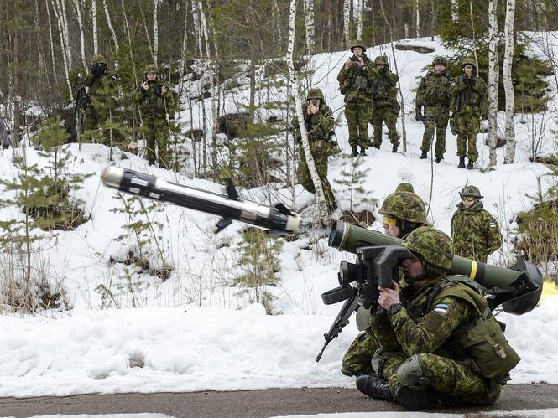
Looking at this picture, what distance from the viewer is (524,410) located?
3753mm

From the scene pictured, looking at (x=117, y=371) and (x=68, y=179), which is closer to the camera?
(x=117, y=371)

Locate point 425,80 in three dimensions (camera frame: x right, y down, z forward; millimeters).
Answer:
(2970, -2613, 12879)

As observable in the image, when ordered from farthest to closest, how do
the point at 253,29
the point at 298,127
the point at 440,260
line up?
the point at 253,29 > the point at 298,127 > the point at 440,260

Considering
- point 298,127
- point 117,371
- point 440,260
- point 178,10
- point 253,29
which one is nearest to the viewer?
point 440,260

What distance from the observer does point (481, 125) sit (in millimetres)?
15852

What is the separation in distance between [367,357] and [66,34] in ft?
52.8

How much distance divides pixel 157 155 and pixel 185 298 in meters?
4.73

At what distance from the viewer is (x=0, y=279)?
24.6 ft

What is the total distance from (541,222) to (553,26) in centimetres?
1435

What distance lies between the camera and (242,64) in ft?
55.1

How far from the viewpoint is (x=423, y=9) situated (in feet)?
78.4

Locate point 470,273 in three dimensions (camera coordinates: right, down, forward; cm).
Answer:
(121, 41, 400)

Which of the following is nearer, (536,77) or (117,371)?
(117,371)

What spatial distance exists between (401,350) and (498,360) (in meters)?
0.69

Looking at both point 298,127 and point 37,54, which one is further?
point 37,54

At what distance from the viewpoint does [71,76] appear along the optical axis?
17.0 meters

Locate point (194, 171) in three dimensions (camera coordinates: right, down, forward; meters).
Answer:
(-2.05, -0.91, 15.22)

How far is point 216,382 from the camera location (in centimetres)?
450

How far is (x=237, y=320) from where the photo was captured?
532 centimetres

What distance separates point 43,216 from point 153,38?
10.0m

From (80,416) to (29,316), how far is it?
316cm

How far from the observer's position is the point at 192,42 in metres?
20.2
